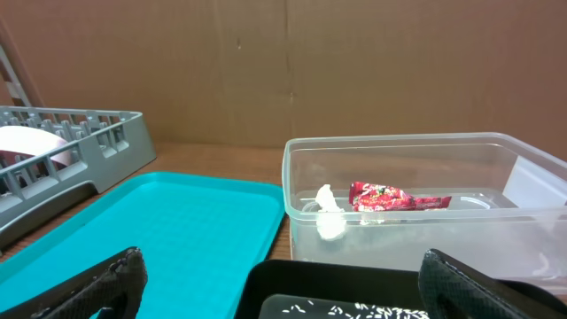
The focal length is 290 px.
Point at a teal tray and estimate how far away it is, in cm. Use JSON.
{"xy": [199, 221], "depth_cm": 42.1}
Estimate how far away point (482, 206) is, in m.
0.415
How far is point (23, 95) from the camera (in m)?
0.811
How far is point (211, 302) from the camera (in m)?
0.295
